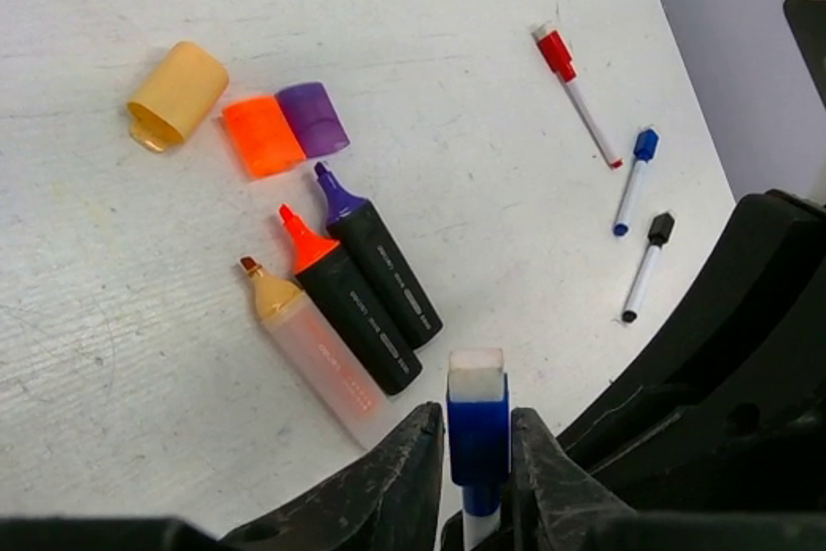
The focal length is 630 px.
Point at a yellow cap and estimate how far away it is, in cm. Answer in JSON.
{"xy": [177, 96], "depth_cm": 24.5}
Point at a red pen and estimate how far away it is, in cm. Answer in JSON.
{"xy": [573, 91], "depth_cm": 44.6}
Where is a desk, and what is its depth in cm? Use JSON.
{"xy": [400, 58], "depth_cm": 34.8}
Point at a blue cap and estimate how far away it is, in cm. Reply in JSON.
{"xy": [479, 400], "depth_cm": 12.7}
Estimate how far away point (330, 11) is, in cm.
32.1
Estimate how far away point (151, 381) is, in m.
0.239
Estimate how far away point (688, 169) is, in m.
0.543
